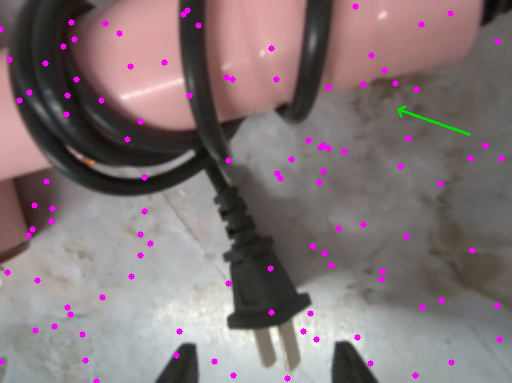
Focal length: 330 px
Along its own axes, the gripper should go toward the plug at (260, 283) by 0.2 cm to the left and 1.2 cm up.
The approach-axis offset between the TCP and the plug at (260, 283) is 1.6 cm.
